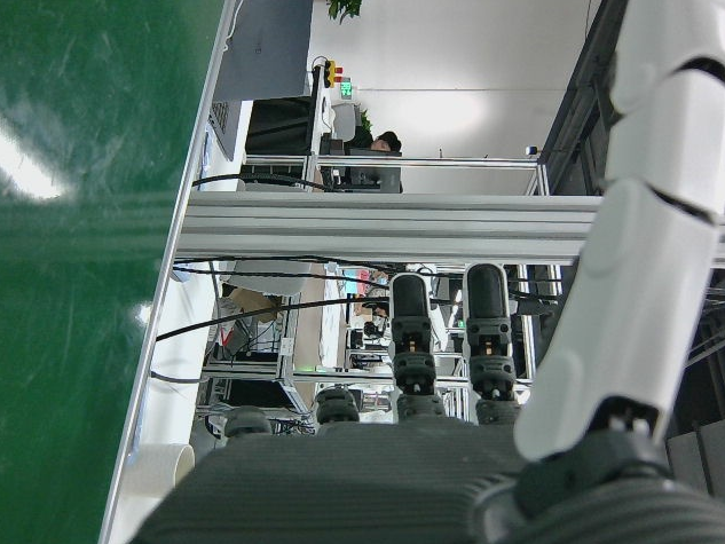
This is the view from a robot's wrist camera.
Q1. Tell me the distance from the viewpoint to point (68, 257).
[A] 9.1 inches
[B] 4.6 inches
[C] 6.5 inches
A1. A

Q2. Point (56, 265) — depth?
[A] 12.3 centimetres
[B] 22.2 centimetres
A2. B

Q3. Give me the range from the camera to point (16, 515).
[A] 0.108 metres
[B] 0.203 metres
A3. B

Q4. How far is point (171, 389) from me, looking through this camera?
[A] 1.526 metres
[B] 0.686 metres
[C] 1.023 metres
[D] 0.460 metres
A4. C

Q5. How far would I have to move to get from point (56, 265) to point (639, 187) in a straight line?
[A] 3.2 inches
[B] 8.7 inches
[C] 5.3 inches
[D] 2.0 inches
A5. B

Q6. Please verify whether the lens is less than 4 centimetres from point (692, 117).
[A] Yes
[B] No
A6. B

